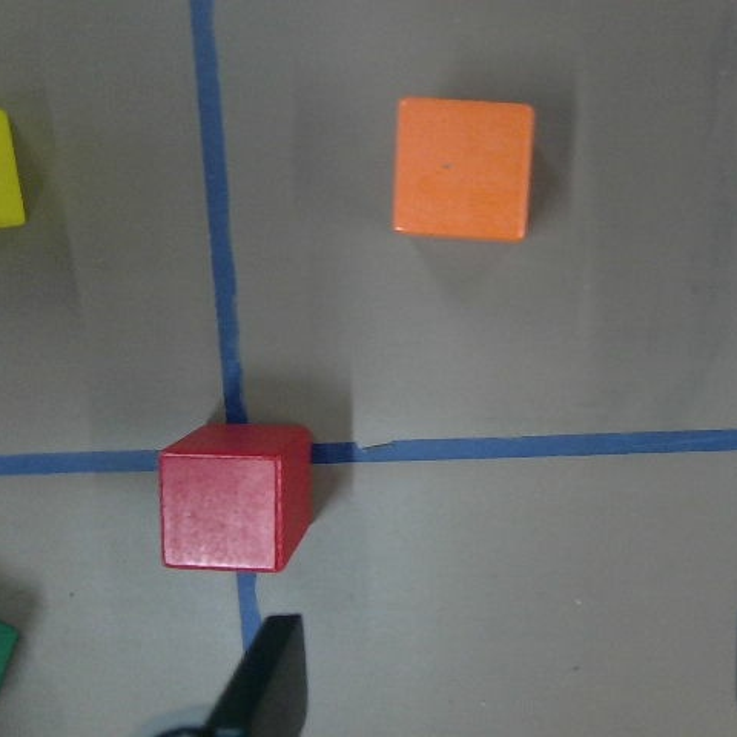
For the orange block @ 465,168, the width is 5 centimeters.
The span of the red block @ 235,496 from edge to edge is 7 centimeters.
The picture puts the red block @ 235,496 at a depth of 28 centimeters.
The depth at the orange block @ 465,168 is 26 centimeters.
